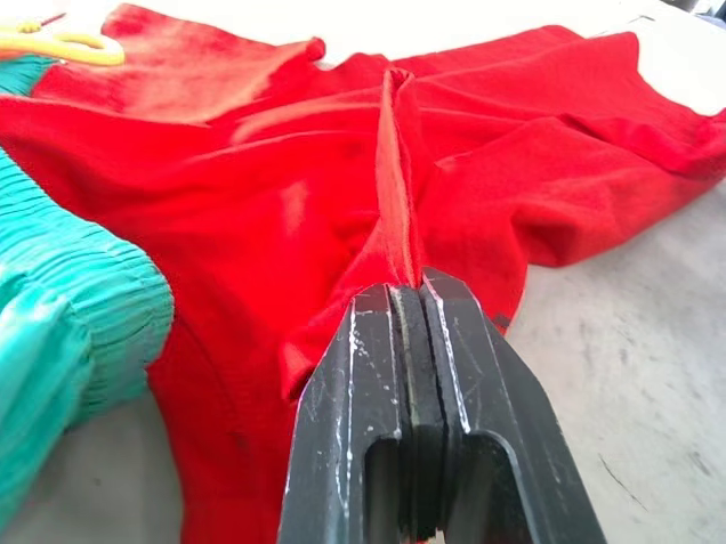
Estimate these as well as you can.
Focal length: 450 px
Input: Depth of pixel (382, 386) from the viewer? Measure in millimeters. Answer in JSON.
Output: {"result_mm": 60}
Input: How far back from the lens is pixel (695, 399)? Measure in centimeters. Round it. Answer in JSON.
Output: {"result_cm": 15}
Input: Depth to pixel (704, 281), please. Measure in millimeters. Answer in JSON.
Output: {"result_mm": 201}
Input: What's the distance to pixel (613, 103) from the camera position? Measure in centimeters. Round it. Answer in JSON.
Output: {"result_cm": 26}
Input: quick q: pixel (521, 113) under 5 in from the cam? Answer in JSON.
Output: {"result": false}
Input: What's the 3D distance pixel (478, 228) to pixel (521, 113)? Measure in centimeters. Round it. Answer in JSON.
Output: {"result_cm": 9}
